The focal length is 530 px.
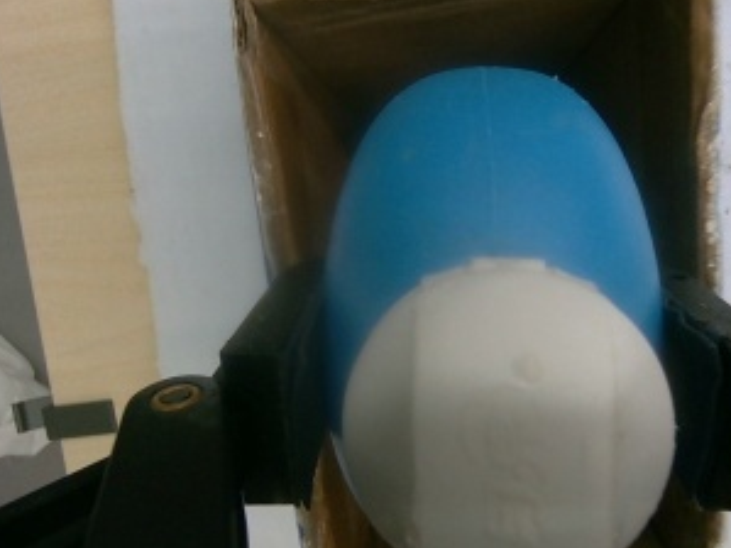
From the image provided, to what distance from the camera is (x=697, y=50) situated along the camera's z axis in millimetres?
103

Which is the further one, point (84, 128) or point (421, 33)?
point (84, 128)

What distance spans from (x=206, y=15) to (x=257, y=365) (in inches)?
10.86

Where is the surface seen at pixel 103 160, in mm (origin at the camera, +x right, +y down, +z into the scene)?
(-148, -65, 322)

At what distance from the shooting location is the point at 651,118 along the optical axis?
0.406 ft

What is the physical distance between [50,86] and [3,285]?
0.944 m

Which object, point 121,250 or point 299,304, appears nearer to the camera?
point 299,304

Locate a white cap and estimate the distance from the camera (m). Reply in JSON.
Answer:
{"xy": [507, 436], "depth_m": 0.057}

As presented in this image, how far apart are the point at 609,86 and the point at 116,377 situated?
313mm

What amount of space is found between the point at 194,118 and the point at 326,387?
9.93 inches

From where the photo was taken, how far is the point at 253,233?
0.300 metres

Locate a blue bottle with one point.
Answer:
(495, 179)

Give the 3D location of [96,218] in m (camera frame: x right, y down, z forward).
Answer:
(-0.155, -0.032, 0.327)

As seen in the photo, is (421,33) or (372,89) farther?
(372,89)

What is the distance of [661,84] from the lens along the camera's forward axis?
0.117m

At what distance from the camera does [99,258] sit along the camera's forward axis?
0.330 m

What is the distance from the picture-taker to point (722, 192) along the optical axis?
251 millimetres

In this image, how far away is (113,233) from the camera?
0.326 metres

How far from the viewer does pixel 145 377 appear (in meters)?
0.331
